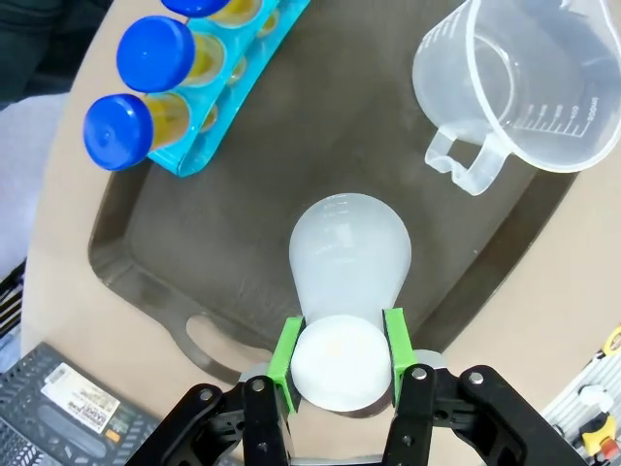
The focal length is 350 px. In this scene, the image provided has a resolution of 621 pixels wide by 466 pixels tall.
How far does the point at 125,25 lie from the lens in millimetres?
212

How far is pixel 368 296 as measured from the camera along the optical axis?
149 millimetres

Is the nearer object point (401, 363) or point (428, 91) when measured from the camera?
point (401, 363)

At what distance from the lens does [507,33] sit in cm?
19.4

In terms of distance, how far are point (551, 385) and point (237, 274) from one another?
1.204ft

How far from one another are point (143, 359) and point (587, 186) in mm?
455

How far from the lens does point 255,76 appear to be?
0.215 meters

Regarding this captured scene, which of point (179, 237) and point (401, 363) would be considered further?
point (179, 237)

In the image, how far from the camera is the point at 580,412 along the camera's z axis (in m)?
0.510

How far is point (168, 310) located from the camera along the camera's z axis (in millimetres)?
273

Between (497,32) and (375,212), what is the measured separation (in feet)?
0.541

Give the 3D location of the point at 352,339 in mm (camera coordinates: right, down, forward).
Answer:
(14, 35, 119)

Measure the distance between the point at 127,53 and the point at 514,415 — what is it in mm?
185

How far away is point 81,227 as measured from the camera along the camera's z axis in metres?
0.272

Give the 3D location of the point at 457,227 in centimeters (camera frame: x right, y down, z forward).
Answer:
(11.0, -0.8, 25.4)

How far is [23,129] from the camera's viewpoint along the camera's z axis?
1.108m

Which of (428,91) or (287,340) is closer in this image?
(287,340)

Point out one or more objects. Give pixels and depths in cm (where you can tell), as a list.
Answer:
- tray (146, 262): 27.6 cm
- beaker (524, 87)
- flask (350, 260): 17.2 cm
